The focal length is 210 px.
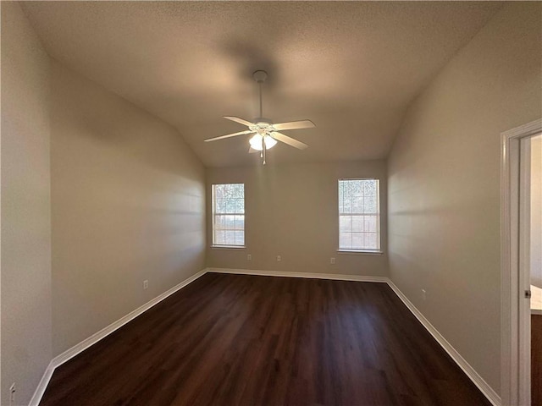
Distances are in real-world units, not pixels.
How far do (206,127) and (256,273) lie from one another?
3252mm

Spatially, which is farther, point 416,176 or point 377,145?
point 377,145

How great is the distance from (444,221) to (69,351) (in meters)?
4.01

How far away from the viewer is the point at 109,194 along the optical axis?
2.60 metres

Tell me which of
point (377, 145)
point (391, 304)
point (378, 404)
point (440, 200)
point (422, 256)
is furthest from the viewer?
point (377, 145)

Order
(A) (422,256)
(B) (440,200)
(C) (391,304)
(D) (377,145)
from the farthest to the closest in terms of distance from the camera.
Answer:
(D) (377,145) → (C) (391,304) → (A) (422,256) → (B) (440,200)

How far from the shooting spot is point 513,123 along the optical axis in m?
1.45

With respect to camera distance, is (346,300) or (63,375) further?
(346,300)

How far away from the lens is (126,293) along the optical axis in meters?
2.83

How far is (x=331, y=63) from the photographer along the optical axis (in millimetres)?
2076

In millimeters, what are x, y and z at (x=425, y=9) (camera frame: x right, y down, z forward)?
(1097, -1374, 1512)

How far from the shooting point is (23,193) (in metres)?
1.53

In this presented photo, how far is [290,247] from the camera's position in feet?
15.6

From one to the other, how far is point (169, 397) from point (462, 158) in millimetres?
3201

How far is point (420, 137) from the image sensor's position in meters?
2.74

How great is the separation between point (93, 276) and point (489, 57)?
418 cm

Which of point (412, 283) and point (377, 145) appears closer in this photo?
point (412, 283)

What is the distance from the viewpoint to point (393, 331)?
101 inches

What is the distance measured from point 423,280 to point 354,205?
210 centimetres

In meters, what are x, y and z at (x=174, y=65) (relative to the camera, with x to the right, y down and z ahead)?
(-0.96, -1.36, 2.10)

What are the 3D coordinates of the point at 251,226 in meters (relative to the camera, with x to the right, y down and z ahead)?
(-0.44, 0.54, 4.96)

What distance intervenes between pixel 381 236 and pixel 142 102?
4758 millimetres

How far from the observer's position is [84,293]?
7.46 feet
